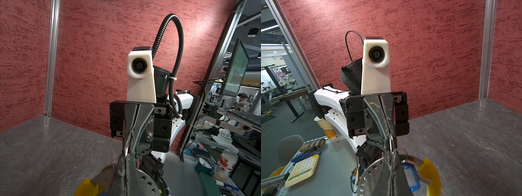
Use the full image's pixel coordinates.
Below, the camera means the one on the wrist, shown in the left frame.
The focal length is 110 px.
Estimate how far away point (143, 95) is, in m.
0.173
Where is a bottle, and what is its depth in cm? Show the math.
Location: (227, 163)
Opposite edges: (217, 180), (234, 146)
Span in pixels = √((234 - 217)² + (180 - 146)²) = 38 px
True span ≈ 20.0 cm
Distance from the camera = focal length · true span / span in pixels = 110 · 20.0 / 38 = 57.9 cm
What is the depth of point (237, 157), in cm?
60.0
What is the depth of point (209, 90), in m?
0.646
